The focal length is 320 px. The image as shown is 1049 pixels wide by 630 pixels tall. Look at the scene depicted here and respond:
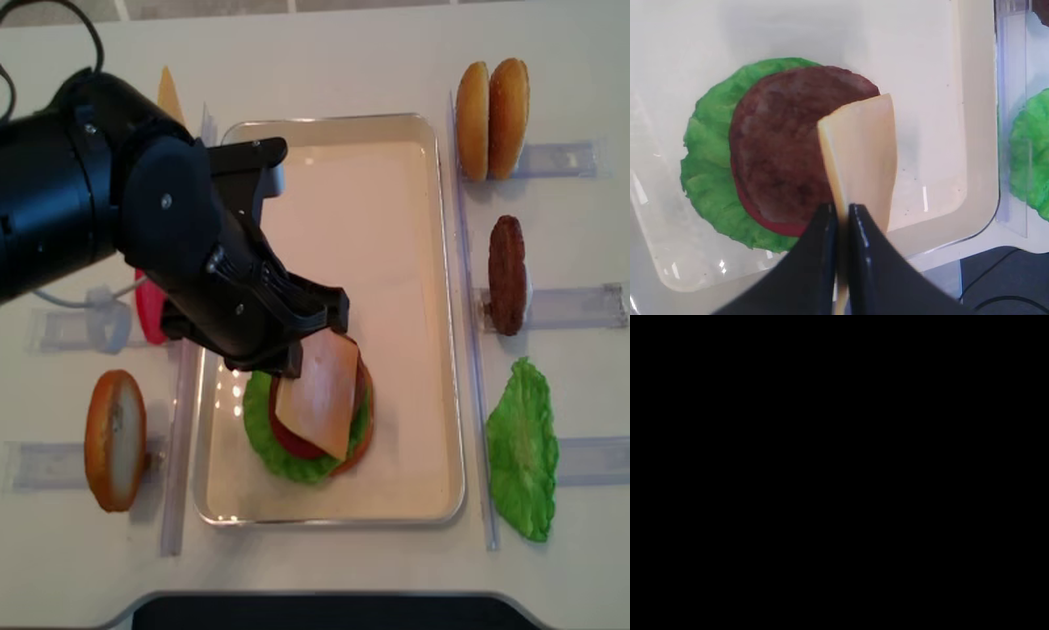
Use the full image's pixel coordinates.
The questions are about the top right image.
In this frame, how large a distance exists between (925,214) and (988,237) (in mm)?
66

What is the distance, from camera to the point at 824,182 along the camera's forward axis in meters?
0.178

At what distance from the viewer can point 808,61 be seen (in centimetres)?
18.1

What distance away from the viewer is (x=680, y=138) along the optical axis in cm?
19.2

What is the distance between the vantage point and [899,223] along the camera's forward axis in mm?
247

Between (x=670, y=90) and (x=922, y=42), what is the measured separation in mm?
162

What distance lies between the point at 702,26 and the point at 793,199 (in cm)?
11.0

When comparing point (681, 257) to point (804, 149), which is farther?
point (681, 257)

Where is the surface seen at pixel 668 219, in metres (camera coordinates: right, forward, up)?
(-0.106, 0.200, -0.047)

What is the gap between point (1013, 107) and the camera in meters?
0.249

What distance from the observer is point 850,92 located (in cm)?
17.5

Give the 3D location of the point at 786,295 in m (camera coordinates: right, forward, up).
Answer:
(-0.010, 0.062, -0.029)

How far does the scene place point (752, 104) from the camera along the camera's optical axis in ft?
0.521

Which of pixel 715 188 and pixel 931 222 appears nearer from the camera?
pixel 715 188

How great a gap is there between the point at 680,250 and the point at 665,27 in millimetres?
135

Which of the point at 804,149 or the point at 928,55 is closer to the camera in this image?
the point at 804,149

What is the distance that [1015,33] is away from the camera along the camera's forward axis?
0.770 ft
